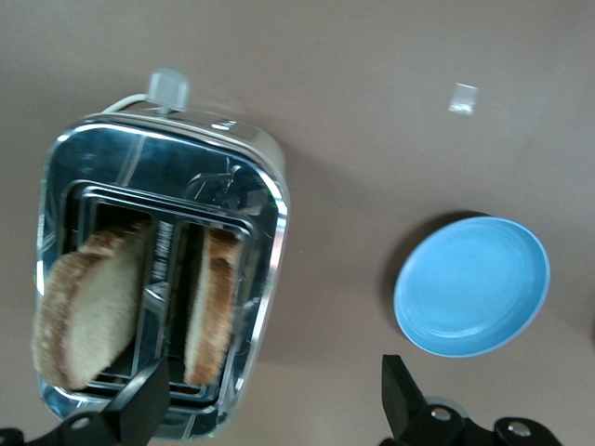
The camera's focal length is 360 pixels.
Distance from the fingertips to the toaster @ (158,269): 11.5 cm.
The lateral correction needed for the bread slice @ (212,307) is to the left.
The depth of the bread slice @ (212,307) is 22.1 cm.
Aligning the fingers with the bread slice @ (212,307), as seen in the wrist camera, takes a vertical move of 0.8 cm up.
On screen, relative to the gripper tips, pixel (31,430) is lower.
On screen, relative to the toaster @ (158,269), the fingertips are lower.
